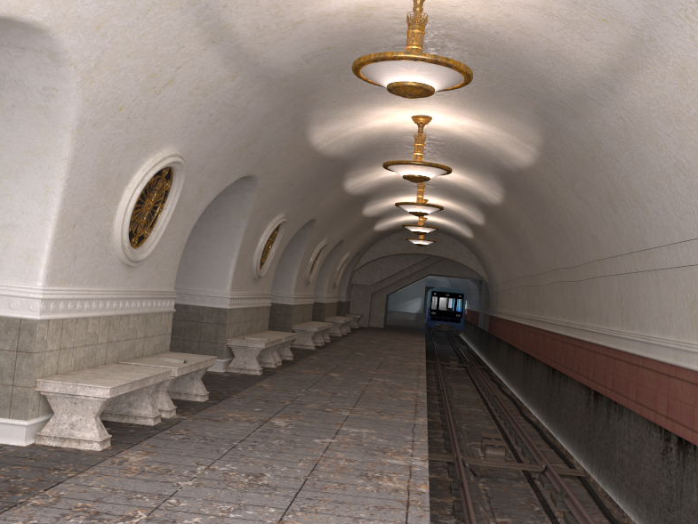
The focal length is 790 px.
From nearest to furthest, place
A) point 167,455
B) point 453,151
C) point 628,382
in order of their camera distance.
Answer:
point 167,455
point 628,382
point 453,151

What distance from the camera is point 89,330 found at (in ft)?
23.5

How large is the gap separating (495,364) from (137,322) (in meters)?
21.1

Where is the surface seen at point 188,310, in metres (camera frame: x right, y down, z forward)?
(-2.48, 0.75, 12.24)

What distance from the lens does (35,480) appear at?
5.21 m

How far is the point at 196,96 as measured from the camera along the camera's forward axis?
288 inches

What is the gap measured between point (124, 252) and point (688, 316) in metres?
5.50

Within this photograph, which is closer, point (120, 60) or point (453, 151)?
point (120, 60)

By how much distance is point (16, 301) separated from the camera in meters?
6.22

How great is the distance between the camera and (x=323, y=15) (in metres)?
7.04

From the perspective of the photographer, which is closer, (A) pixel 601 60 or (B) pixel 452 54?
(A) pixel 601 60

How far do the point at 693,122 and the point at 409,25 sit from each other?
240 cm

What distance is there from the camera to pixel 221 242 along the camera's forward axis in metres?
12.1

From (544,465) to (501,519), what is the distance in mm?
2311

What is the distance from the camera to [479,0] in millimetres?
6640

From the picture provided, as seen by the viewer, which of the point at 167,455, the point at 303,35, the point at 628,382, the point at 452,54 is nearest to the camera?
the point at 167,455

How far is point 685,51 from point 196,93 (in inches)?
165

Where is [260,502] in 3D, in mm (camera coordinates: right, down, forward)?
(-572, 1562, 5181)

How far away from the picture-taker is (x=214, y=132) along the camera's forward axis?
8.38m

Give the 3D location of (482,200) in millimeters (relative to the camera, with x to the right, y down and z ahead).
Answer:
(2985, -1374, 17570)

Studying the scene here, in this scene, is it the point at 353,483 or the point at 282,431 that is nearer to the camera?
the point at 353,483

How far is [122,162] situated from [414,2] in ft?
9.42

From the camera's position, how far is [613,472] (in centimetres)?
1052
